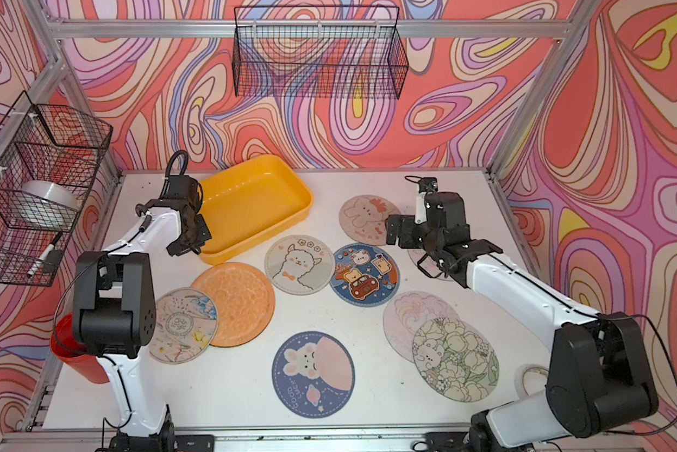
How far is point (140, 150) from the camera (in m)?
1.208
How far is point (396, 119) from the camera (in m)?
1.134
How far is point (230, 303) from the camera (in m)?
0.948
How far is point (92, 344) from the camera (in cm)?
52.8
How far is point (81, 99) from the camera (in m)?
1.036
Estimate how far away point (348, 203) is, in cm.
114.9
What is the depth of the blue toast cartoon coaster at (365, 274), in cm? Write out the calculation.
Endpoints: (330, 274), (400, 274)
Actual size ≈ 17.9 cm
Apparent size = 400 - 330 = 70 px
Focal length ≈ 400 px
Distance = focal length · actual size / apparent size = 400 · 17.9 / 70 = 102.3 cm
